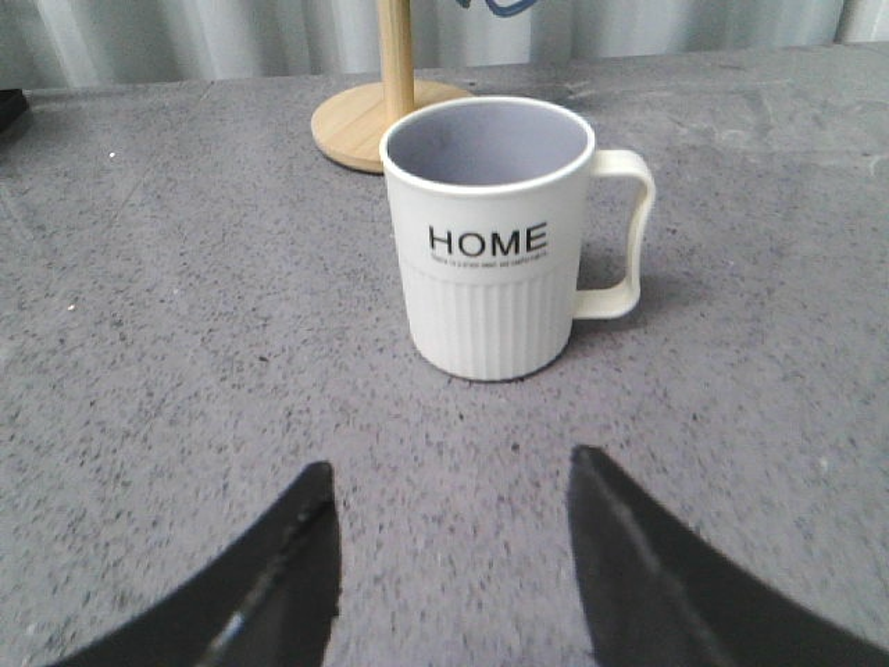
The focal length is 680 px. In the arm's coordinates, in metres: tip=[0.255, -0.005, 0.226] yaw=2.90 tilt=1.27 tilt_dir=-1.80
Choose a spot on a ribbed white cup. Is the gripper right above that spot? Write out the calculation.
Ribbed white cup: pixel (491, 236)
Spot straight below the gripper: below the picture
Gap right in the picture ≈ 0.013 m
Gap up in the picture ≈ 0.143 m
Picture right, in the arm's axes = (cos(yaw), sin(yaw)) = (cos(2.90), sin(2.90)) = (-0.971, 0.239)
Picture up, in the arm's axes = (-sin(yaw), cos(yaw)) = (-0.239, -0.971)
Move = gap right × picture right + gap up × picture up = 0.013 × (-0.971, 0.239) + 0.143 × (-0.239, -0.971) = (-0.047, -0.136) m
Target = tip + move = (0.255, -0.005) + (-0.047, -0.136) = (0.208, -0.141) m
Length of the move = √((-0.047)² + (-0.136)²) = 0.144 m
Lined up (within 0.02 m)? 0.144 ≥ 0.02, so no
